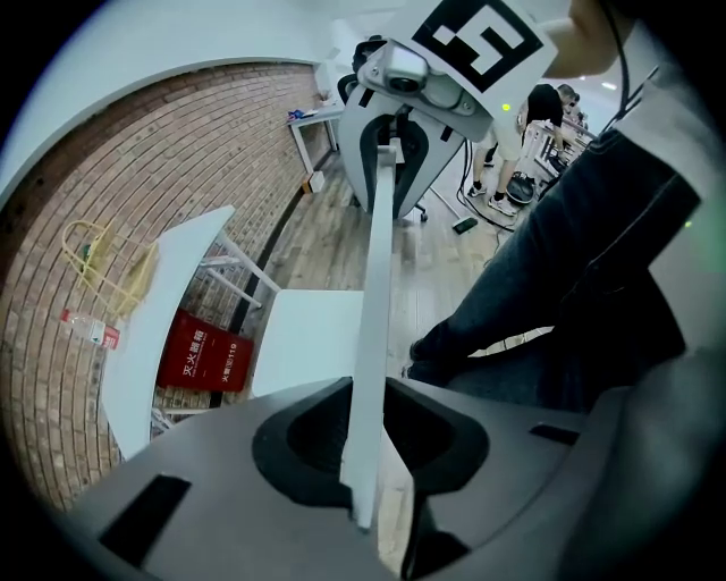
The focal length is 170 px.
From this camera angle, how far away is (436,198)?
1413 mm

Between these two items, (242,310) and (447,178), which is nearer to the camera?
(242,310)

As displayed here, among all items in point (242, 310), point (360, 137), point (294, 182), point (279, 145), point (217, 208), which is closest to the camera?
point (360, 137)

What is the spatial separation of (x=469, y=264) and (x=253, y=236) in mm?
1555

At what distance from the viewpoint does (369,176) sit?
0.458 feet

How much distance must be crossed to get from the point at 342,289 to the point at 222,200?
0.966m

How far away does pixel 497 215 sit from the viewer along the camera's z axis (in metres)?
1.234

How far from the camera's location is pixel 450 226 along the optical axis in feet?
3.996

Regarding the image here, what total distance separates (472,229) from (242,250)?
5.652 feet

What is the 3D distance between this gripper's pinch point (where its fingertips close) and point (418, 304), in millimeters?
902

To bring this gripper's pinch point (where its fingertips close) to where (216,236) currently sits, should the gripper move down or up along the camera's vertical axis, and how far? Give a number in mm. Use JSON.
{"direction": "up", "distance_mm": 207}

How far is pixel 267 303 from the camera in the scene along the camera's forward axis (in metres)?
1.081

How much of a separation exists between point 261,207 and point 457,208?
1645 millimetres

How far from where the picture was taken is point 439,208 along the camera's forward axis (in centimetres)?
133.6

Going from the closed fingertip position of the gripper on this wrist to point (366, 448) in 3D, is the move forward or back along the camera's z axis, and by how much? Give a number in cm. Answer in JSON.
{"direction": "back", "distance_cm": 3.5}

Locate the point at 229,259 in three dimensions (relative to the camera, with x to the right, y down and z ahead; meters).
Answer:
(-0.565, -0.144, 0.599)

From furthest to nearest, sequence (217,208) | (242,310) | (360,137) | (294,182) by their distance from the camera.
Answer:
(294,182) → (242,310) → (217,208) → (360,137)

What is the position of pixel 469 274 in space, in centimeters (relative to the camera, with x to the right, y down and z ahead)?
(66.8, -12.9, 101.1)

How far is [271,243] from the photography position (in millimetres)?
1323

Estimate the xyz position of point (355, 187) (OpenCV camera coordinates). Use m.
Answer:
(-0.009, -0.100, 0.147)

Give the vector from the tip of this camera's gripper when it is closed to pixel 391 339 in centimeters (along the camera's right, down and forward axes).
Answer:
(13.2, 19.2, 78.3)

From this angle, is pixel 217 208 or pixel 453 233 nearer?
pixel 217 208

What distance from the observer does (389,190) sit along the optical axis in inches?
5.90

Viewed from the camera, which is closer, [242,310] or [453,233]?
[242,310]

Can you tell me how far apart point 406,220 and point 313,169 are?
148.6 centimetres

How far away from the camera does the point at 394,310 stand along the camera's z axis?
3.175 ft

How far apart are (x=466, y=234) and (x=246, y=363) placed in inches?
68.79
